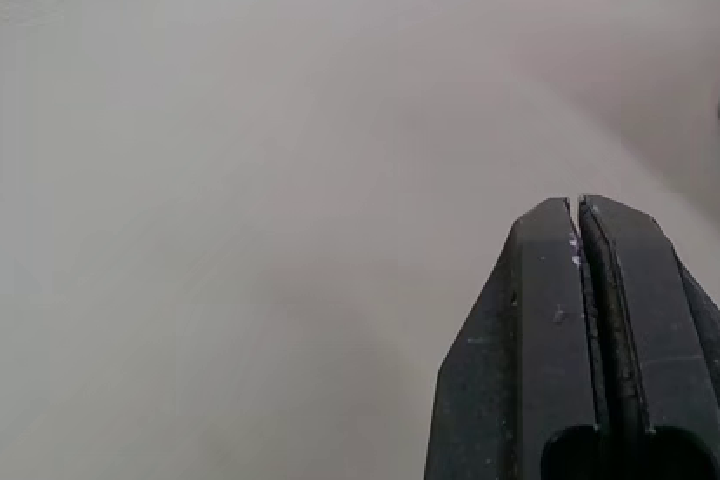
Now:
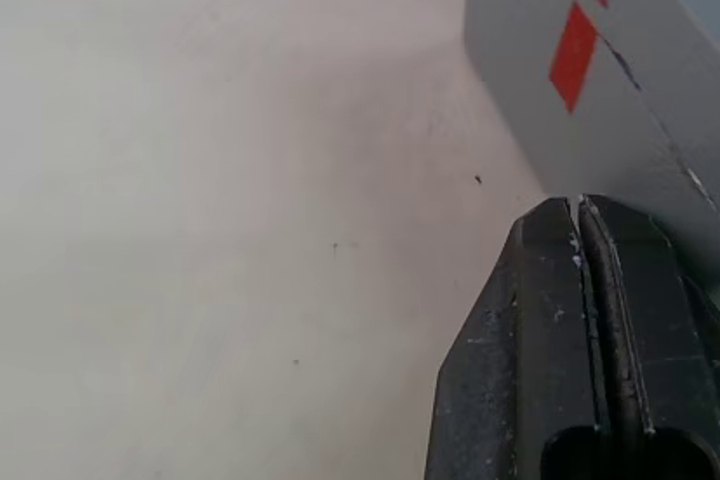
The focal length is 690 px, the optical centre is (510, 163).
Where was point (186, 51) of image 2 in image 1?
[611, 54]
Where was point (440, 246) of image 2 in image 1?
out of view
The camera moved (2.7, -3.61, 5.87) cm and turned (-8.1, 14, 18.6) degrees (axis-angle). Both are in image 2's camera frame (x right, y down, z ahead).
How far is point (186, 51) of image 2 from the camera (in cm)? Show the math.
In image 1: (611, 54)
Lens distortion: small
Corrected for the turn = (611, 54) rotated by (8.1, -14, -18.6) degrees = (387, -48)
Shift in x = 387 - 186 = 201 px
Pixels from centre = 387 - 510 = -123 px
Depth = (focal length * move right - pixels from centre * move ahead) / shift = (690 * 2.7 - (-123) * 5.87) / 201 = (1863 - (-722.01)) / 201 = 2585.01 / 201 = 12.9 cm
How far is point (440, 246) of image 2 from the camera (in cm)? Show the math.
In image 1: out of view, so can't triangulate
Depth by eye ~ 11.2 cm
